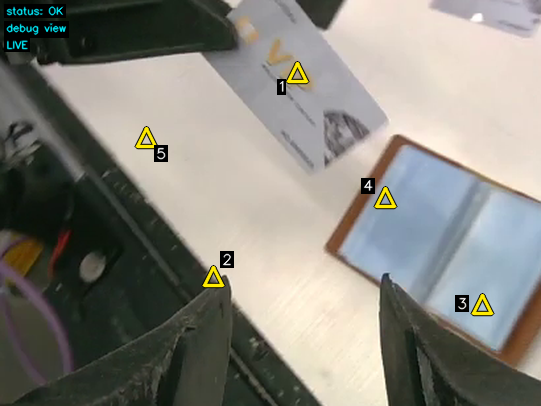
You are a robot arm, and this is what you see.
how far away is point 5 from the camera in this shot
about 528 millimeters
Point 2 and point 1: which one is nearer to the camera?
point 1
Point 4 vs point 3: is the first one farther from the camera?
yes
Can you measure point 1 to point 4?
about 153 millimeters
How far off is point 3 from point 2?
about 224 millimeters
